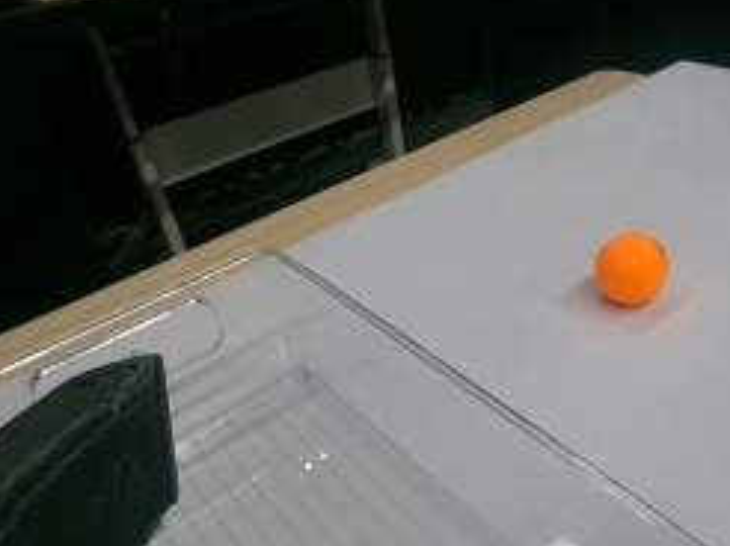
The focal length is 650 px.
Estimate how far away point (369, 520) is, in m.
0.279
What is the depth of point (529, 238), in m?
0.459
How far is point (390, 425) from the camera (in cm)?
32.5
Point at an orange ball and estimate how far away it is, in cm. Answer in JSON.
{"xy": [633, 265], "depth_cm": 35.5}
